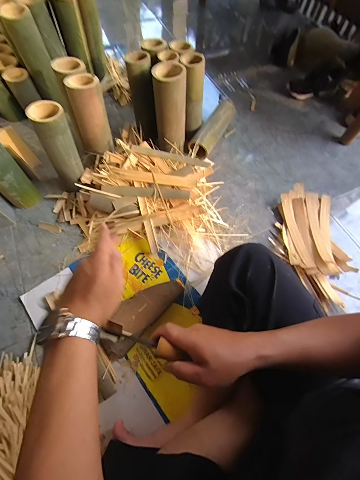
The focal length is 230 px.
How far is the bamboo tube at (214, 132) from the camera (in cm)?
90.9
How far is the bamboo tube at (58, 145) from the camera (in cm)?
66.1
